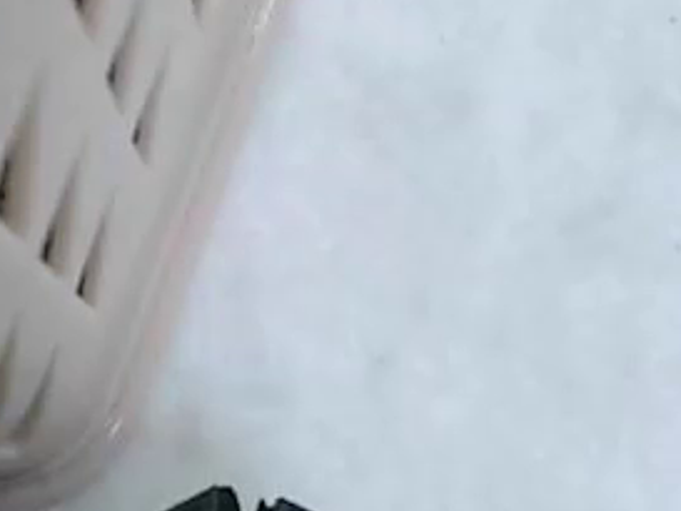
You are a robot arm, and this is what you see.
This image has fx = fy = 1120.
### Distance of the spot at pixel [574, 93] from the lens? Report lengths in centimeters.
14.6 centimeters

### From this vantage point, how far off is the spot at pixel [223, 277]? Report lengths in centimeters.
13.8 centimeters

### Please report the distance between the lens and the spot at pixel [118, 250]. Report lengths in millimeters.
111 millimeters

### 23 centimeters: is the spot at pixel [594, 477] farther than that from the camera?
No

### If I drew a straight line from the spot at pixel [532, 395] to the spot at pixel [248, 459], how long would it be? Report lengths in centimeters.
3.6 centimeters

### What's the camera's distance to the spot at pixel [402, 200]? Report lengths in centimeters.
14.1 centimeters

